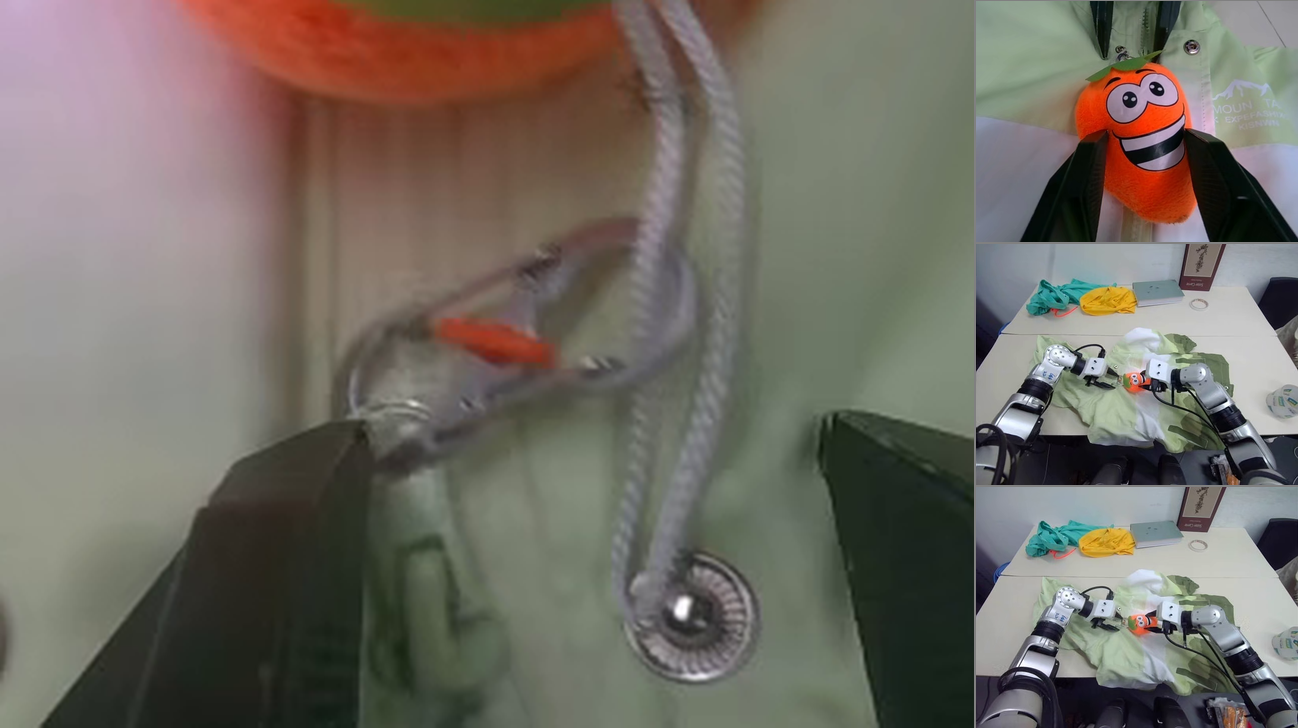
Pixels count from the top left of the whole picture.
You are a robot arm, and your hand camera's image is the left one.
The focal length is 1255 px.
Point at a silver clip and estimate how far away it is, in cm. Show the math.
Pixel: (509, 341)
Edge pixels: (488, 272), (545, 398)
Span in pixels = sqrt((545 - 488)^2 + (398 - 272)^2) = 138 px
True span: about 1.2 cm
Depth = focal length * true span / span in pixels = 1255 * 1.2 / 138 = 10.9 cm
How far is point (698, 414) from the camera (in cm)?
10.3
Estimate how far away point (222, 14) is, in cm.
8.8
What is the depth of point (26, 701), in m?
0.09
